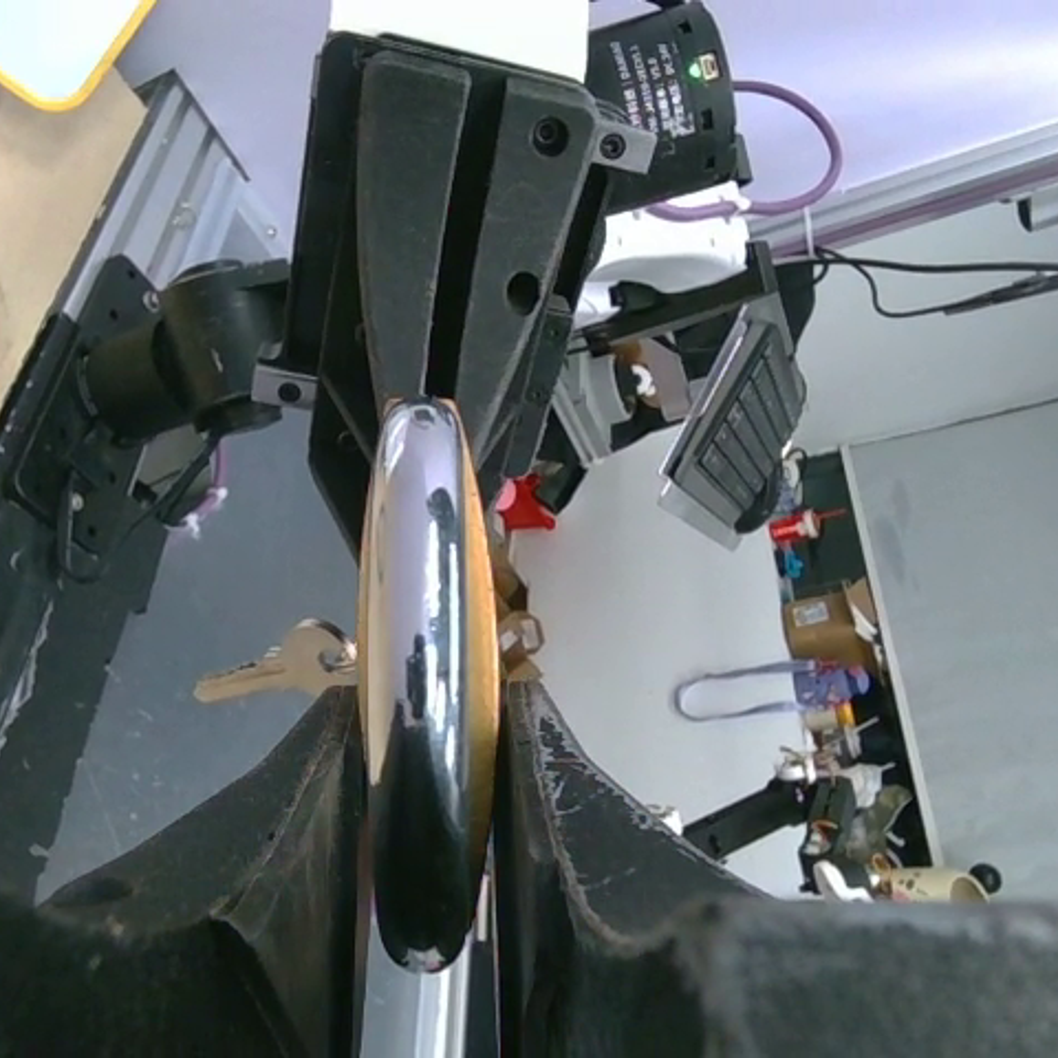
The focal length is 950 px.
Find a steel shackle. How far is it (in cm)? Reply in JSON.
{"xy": [426, 640], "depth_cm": 11.4}
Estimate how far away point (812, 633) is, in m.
3.10
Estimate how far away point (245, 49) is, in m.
0.70
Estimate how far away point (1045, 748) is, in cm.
282.7
